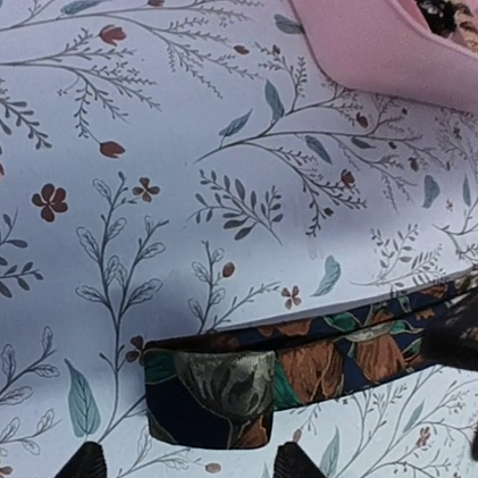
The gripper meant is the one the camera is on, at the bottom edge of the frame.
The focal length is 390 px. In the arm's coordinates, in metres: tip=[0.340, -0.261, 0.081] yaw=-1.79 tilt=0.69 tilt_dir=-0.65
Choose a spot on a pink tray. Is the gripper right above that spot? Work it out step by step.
Pink tray: at (375, 44)
Spot straight below the gripper: (144, 417)
Error right in the image ~ 0.123 m
Error up in the image ~ 0.193 m
Image right, in the arm's axes = (cos(yaw), sin(yaw)) = (cos(-1.79), sin(-1.79)) = (-0.217, -0.976)
Image up, in the arm's axes = (-sin(yaw), cos(yaw)) = (0.976, -0.217)
Move = error right * image right + error up * image up = 0.123 * (-0.217, -0.976) + 0.193 * (0.976, -0.217) = (0.162, -0.162) m
New position = tip + move = (0.340, -0.261) + (0.162, -0.162) = (0.502, -0.423) m
Length of the move = sqrt(0.162**2 + (-0.162)**2) = 0.229 m
Lined up (within 0.02 m)? 0.229 >= 0.02, so no
